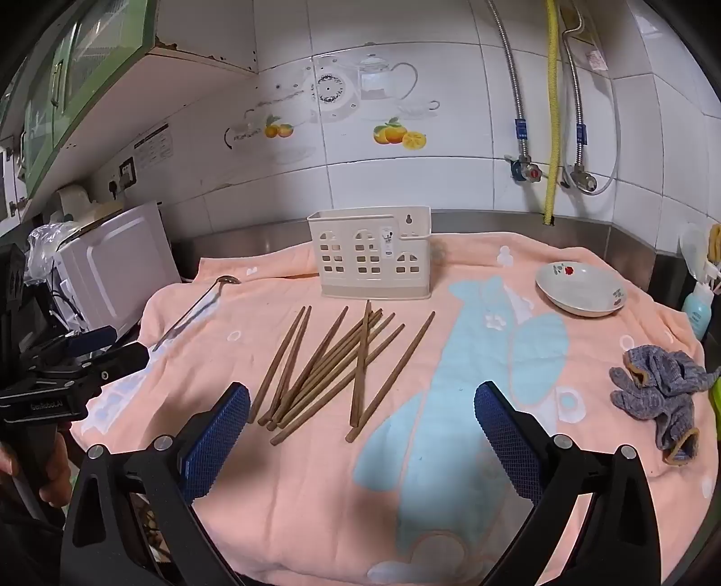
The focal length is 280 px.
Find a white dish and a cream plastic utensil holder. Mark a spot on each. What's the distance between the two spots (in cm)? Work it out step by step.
White dish: pixel (584, 290), depth ≈ 38.7 cm
Cream plastic utensil holder: pixel (371, 253), depth ≈ 42.4 cm
Difference across the image ≈ 39.9 cm
Depth difference = 42.4 − 38.7 = 3.7 cm
Straight-line distance = √(difference across the image² + depth difference²) = √(39.9² + 3.7²) = 40.1 cm
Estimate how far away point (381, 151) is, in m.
0.472
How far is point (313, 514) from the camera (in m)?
0.179
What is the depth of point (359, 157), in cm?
48.4
